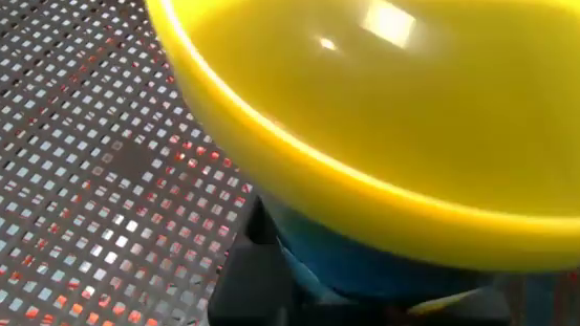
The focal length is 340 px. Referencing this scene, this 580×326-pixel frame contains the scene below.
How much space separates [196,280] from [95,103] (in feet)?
0.486

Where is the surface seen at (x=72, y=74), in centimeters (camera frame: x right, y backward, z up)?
(-15.9, -26.0, 6.5)

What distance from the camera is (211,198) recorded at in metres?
0.232

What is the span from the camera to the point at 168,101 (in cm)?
25.8

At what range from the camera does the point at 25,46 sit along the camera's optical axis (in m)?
0.267

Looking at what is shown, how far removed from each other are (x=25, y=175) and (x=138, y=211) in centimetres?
7.9

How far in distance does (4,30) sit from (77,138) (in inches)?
4.42

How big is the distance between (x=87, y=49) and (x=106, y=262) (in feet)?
0.529

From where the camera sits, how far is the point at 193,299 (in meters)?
0.208

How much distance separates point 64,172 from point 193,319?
0.427 ft

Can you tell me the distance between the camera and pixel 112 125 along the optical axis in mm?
250

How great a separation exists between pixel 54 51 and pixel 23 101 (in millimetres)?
43

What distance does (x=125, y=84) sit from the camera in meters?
0.261

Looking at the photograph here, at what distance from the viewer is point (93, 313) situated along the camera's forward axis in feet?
0.670

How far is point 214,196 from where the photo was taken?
23.2 centimetres

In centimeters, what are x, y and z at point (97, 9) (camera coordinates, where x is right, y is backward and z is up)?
(-15.2, -27.9, 12.1)

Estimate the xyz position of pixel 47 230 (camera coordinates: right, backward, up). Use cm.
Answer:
(-14.9, -22.1, -4.2)

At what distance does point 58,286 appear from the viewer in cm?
20.9
